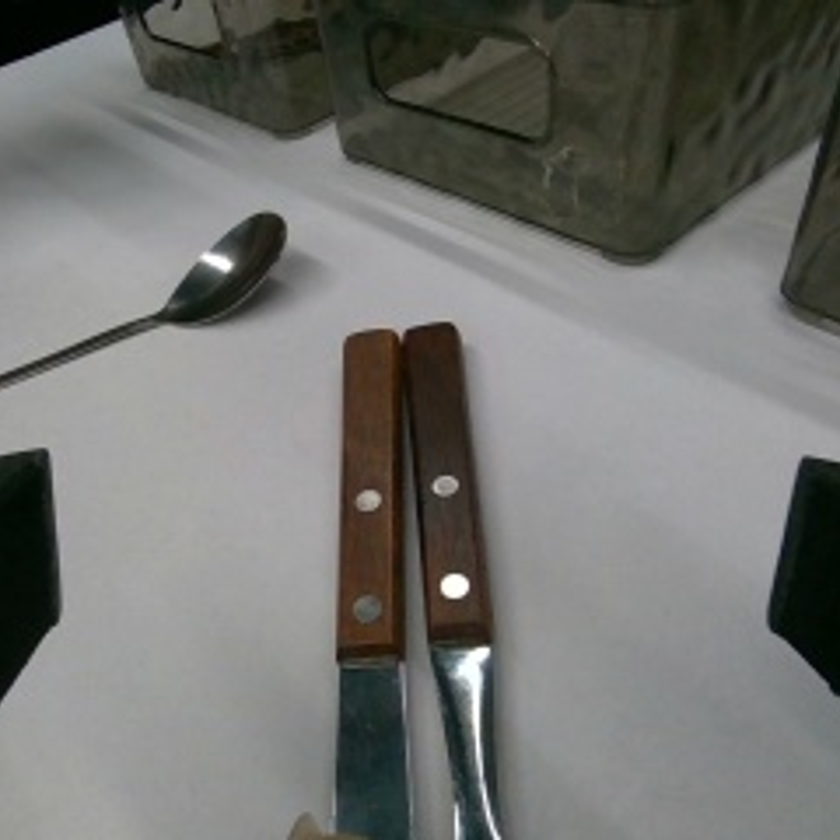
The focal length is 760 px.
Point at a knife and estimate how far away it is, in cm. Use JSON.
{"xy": [453, 547], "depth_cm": 16.0}
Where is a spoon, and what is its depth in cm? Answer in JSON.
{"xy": [229, 271], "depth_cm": 24.6}
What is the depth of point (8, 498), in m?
0.080
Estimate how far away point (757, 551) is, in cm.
15.6
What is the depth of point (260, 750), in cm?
14.7
